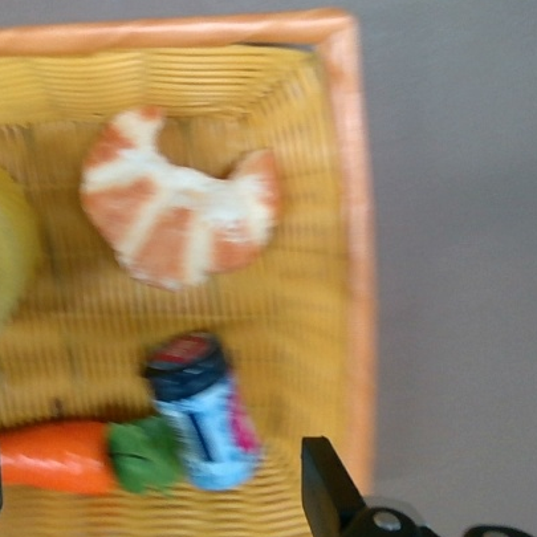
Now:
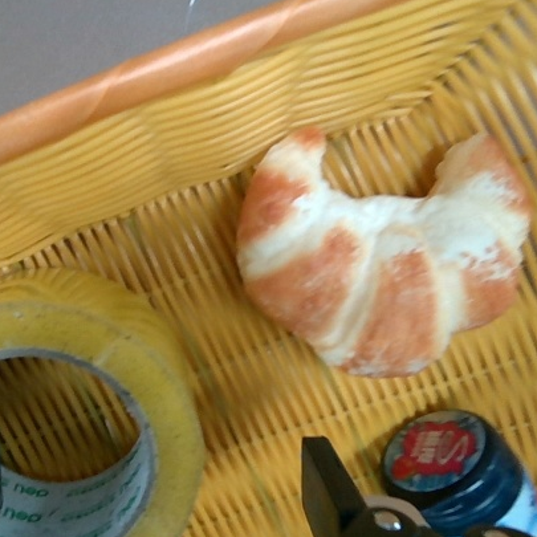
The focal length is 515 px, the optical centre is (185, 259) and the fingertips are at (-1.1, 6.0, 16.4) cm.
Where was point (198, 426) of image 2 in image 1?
[21, 275]
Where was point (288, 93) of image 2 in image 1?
[138, 79]
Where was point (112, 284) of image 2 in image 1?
[0, 170]
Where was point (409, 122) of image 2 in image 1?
[233, 127]
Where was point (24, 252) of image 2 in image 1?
out of view
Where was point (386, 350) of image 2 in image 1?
[150, 265]
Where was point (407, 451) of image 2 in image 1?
[169, 349]
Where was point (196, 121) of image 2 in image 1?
[72, 78]
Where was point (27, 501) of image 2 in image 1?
out of view
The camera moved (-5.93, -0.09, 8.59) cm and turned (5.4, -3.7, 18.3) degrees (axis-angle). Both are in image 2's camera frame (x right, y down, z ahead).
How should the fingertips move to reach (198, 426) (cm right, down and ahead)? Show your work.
In image 1: (21, 275)
Lens distortion: small
Without the rotation = (21, 275) rotated by (-5.4, 3.7, -18.3) degrees = (76, 368)
Parallax in x = 76 − 198 = -122 px
Pixels from centre = 76 − 185 = -109 px
Depth = (focal length × move right − pixels from centre × move ahead) / parallax = (515 × (-5.93) − (-109) × 8.59) / (-122) = (-3053.95 − (-936.31)) / (-122) = -2117.64 / (-122) = 17.4 cm
Right of the camera = (x − centre x) × depth / focal length = (198 − 185) × 17.4 / 515 = 0.4 cm
Down from the camera = (y − centre y) × depth / focal length = (426 − 259) × 17.4 / 515 = 5.6 cm
Offset = (right, down, depth) − fingertips = (0.4, 5.6, 17.4) − (-1.1, 6.0, 16.4) = (1.5, -0.4, 1.0) cm
Between the fingers? maybe
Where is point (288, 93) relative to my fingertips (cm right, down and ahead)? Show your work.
In image 1: (138, 79)
Lens distortion: small
Without the rotation = (138, 79) rotated by (-5.4, 3.7, -18.3) degrees = (127, 150)
Parallax in x = 127 − 288 = -161 px
Pixels from centre = 127 − 185 = -58 px
Depth = (focal length × move right − pixels from centre × move ahead) / parallax = (515 × (-5.93) − (-58) × 8.59) / (-161) = (-3053.95 − (-498.22)) / (-161) = -2555.73 / (-161) = 15.9 cm
Right of the camera = (x − centre x) × depth / focal length = (288 − 185) × 15.9 / 515 = 3.2 cm
Down from the camera = (y − centre y) × depth / focal length = (93 − 259) × 15.9 / 515 = -5.1 cm
Offset = (right, down, depth) − fingertips = (3.2, -5.1, 15.9) − (-1.1, 6.0, 16.4) = (4.3, -11.1, -0.5) cm
Between the fingers? no
